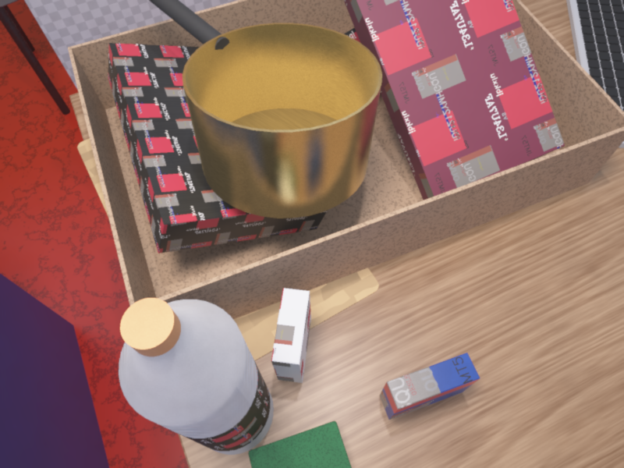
Along the viewing direction, how far away is the spot at (x=508, y=40)? Use centimetres. Reply in plain English.
Answer:
The camera sees the spot at (x=508, y=40) at a depth of 61.1 cm.
What is the depth value of the pot at pixel (x=279, y=97)? Use centimetres. Reply in plain English.
Answer:
The camera's distance to the pot at pixel (x=279, y=97) comes out to 63.5 cm.
Looking at this photo, what's the depth of the bottle at pixel (x=193, y=374)? Use centimetres. Reply in plain English.
Answer:
From where the picture was taken, the bottle at pixel (x=193, y=374) is about 30.9 cm away.
Please determine how far apart the box at pixel (x=428, y=385) and the pot at pixel (x=279, y=97) are. Use centimetres. Reply in plain English.
Answer:
Straight-line distance, the box at pixel (x=428, y=385) to the pot at pixel (x=279, y=97): 38.7 cm.
Is the box at pixel (x=428, y=385) nearer the camera than the spot at (x=214, y=358), or is it the reverse? Reply in plain English.
Answer:
Depth-wise, of the box at pixel (x=428, y=385) and the spot at (x=214, y=358), the nearer is the spot at (x=214, y=358).
How far does the bottle at pixel (x=193, y=374) sit from the spot at (x=147, y=189)? Use centimetres. Reply in plain English.
Answer:
The real-world distance between the spot at (x=147, y=189) and the bottle at pixel (x=193, y=374) is approximately 31.2 cm.
How much distance separates the camera from the spot at (x=250, y=101)? Use centimetres. Reply in plain English.
Answer:
The picture puts the spot at (x=250, y=101) at a depth of 62.5 cm.
